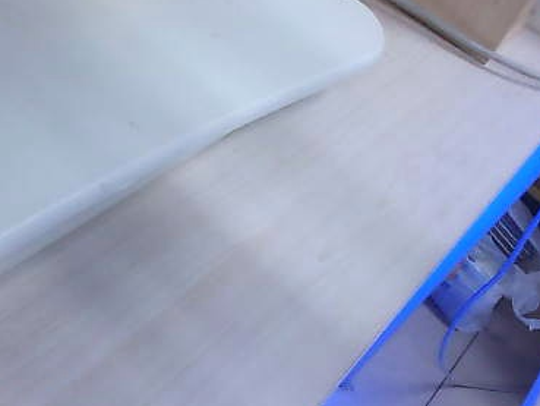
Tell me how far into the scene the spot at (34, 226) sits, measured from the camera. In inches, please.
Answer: 12.2 inches
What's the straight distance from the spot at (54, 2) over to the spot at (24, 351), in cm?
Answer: 22.2 centimetres
